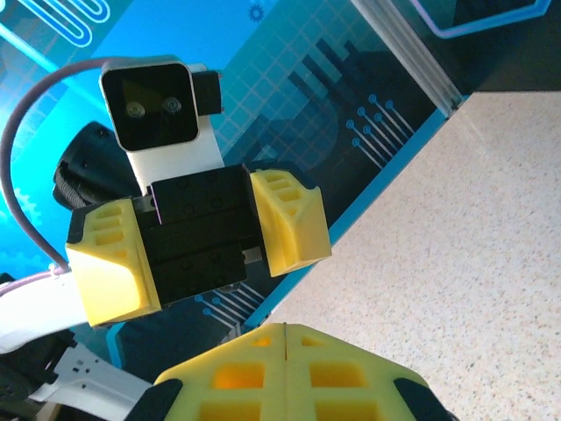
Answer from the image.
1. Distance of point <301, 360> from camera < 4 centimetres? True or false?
False.
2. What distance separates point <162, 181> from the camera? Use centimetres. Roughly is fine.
~18 centimetres.
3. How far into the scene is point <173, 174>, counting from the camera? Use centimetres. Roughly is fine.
~19 centimetres.
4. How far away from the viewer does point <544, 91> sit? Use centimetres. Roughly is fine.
~56 centimetres.
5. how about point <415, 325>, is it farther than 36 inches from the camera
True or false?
False.
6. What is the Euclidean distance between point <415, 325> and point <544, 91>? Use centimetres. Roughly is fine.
~44 centimetres.
